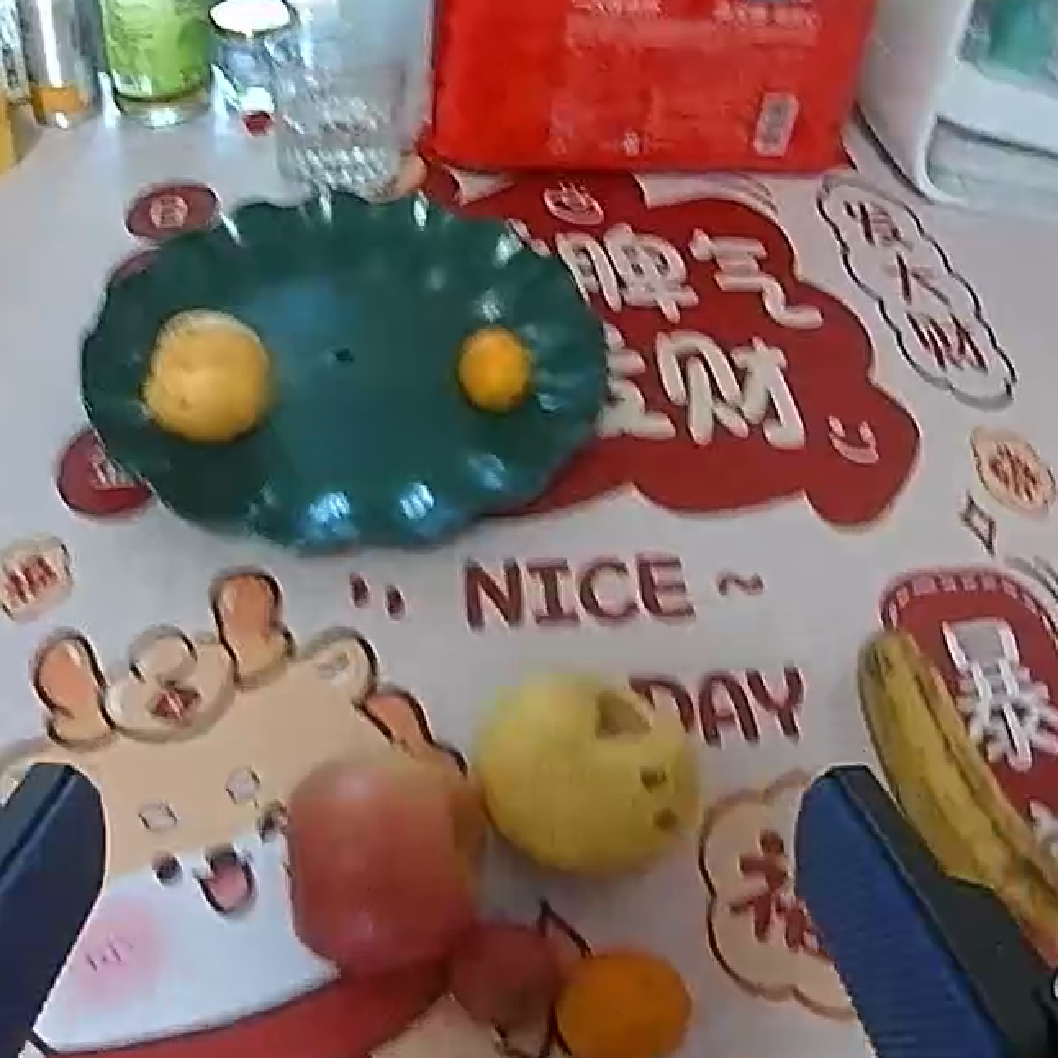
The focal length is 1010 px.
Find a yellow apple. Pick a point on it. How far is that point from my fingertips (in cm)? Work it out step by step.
Where the fingertips would meet: pixel (436, 775), depth ≈ 13.1 cm
Yellow apple: pixel (585, 772), depth ≈ 28.4 cm
Ahead = object depth − fingertip depth = 28.4 − 13.1 = 15.3 cm
Right of the fingertips ≈ 4.3 cm
Down from the fingertips ≈ 4.1 cm
Distance = √(ahead² + right² + down²) = √(15.3² + 4.3² + 4.1²) = 16.4 cm
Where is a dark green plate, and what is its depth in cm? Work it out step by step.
Position in the image: (348, 485)
Edge pixels: (80, 389), (608, 355)
Apparent size = √((608 − 80)² + (389 − 355)²) = 529 px
True size ≈ 23.7 cm
Depth = focal length × true size ÷ apparent size = 1010 × 23.7 ÷ 529 = 45.2 cm
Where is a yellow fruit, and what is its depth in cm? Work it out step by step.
Position in the image: (208, 379)
Edge pixels: (147, 362), (273, 393)
Apparent size = √((273 − 147)² + (393 − 362)²) = 130 px
True size ≈ 5.4 cm
Depth = focal length × true size ÷ apparent size = 1010 × 5.4 ÷ 130 = 42.0 cm
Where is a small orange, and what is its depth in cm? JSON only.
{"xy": [498, 366], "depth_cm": 43.5}
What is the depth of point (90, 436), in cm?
43.8
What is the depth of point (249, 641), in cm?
37.4
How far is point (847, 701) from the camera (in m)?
0.367
